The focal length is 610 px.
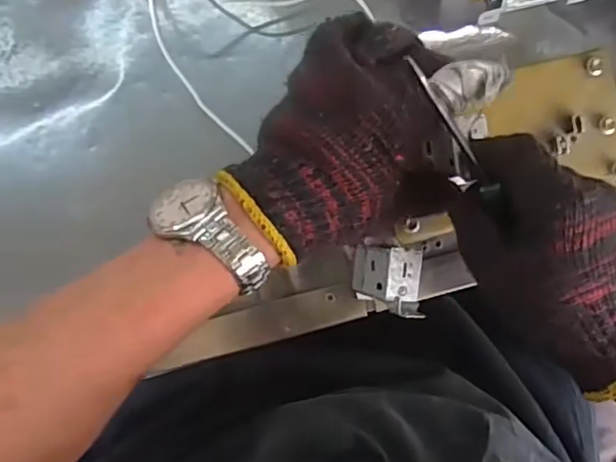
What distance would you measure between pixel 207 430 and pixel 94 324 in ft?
0.544

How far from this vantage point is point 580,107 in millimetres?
408

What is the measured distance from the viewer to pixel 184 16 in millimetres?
404

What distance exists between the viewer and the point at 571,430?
0.446m

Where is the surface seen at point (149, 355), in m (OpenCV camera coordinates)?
(-0.074, 0.059, 0.294)

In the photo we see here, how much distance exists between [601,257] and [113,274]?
0.750 ft

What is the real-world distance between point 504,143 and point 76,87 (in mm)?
268

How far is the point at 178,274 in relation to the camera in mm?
296

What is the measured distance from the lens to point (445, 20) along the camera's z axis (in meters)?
0.430

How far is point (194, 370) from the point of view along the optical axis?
0.435m

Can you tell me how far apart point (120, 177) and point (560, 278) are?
0.872 ft

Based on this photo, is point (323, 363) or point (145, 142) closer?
point (145, 142)

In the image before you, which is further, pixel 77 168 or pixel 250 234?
pixel 77 168

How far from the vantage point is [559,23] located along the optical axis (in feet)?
1.379

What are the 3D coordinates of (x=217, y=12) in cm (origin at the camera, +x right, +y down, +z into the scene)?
(-5.7, -14.2, 41.0)

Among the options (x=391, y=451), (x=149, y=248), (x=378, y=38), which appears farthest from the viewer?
(x=391, y=451)

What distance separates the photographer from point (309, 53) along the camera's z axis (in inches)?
13.54

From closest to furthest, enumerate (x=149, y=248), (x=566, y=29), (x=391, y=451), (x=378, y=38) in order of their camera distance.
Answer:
1. (x=149, y=248)
2. (x=378, y=38)
3. (x=391, y=451)
4. (x=566, y=29)

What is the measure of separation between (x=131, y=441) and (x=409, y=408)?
190mm

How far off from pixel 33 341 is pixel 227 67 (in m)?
0.211

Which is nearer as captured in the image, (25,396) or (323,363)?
(25,396)

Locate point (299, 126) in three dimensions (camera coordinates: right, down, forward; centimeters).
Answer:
(-0.3, -5.4, 32.0)

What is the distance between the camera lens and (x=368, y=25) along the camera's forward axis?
1.117ft
